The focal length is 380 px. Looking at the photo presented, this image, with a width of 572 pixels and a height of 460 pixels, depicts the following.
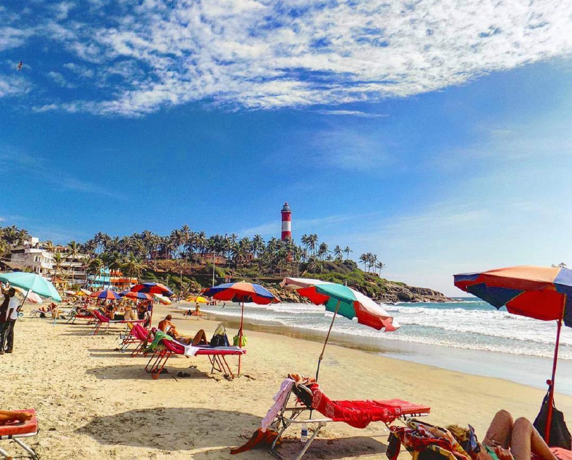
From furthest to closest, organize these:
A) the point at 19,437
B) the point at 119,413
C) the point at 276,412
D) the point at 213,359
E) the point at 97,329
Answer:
the point at 97,329 > the point at 213,359 > the point at 119,413 > the point at 276,412 > the point at 19,437

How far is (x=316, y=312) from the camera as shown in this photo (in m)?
55.7

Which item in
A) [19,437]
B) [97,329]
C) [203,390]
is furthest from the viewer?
[97,329]

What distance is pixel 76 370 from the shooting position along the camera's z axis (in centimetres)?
879

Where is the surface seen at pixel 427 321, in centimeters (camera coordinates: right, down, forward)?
(1333, 863, 3606)

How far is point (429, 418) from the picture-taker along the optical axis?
721cm

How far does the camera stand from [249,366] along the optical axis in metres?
10.9

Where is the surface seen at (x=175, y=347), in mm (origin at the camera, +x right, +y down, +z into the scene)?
(-2431, 2583, 8422)

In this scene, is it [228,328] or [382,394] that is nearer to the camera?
[382,394]

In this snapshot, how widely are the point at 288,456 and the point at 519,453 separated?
2.67 meters

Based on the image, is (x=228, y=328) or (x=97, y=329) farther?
(x=228, y=328)

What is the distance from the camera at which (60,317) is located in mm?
23609

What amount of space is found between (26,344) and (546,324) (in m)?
39.4

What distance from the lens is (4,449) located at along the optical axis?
430cm

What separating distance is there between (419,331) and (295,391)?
24.3 metres

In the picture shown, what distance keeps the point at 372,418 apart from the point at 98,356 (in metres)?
8.84

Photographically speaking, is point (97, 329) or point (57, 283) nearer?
point (97, 329)

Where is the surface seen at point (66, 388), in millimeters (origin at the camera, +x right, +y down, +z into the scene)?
(-4106, 2961, 7152)

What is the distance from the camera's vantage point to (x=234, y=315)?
135ft

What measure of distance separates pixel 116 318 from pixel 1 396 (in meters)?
11.1

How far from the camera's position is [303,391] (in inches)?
194

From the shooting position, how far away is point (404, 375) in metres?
11.5

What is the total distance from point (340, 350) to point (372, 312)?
10.6m
